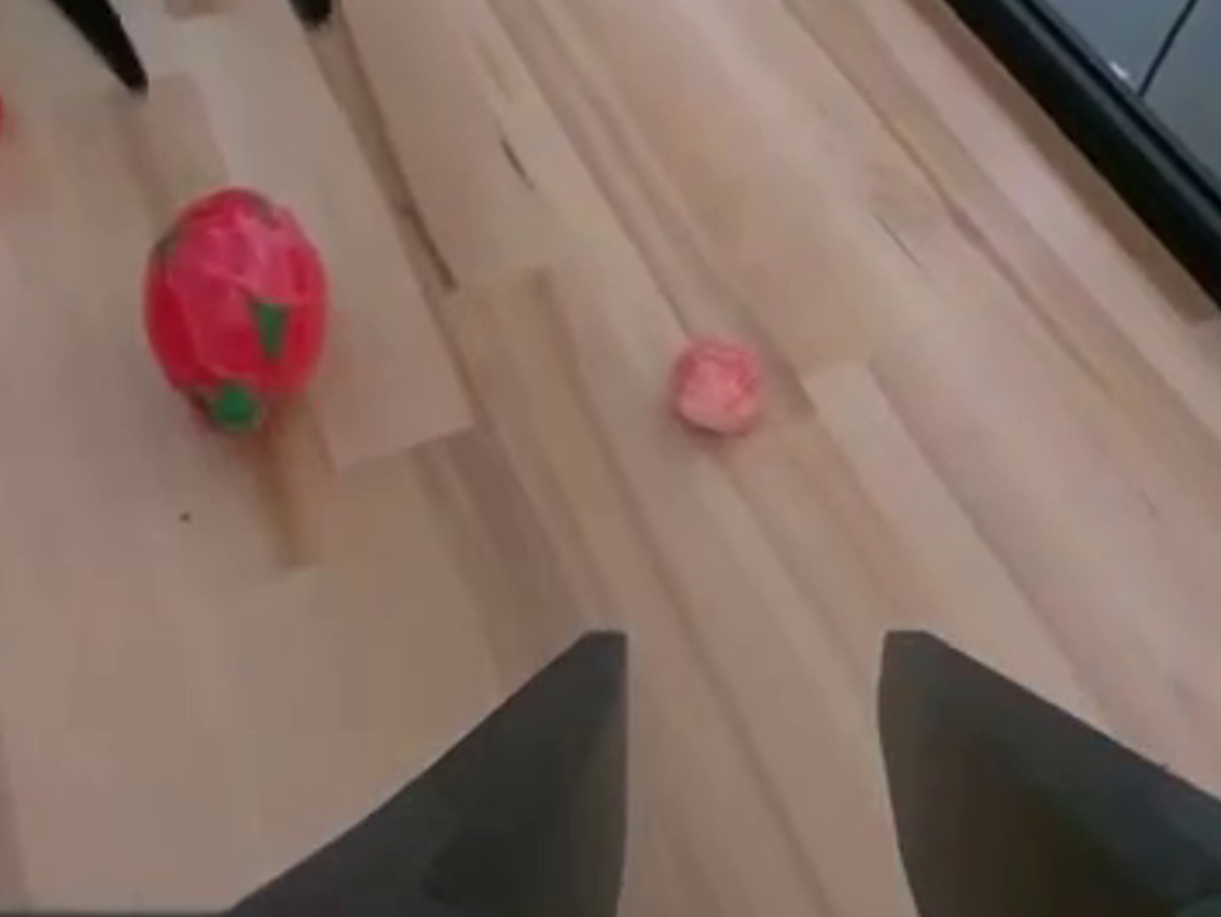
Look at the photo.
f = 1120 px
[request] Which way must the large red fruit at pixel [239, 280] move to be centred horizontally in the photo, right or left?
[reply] right
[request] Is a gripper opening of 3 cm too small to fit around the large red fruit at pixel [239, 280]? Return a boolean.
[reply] true
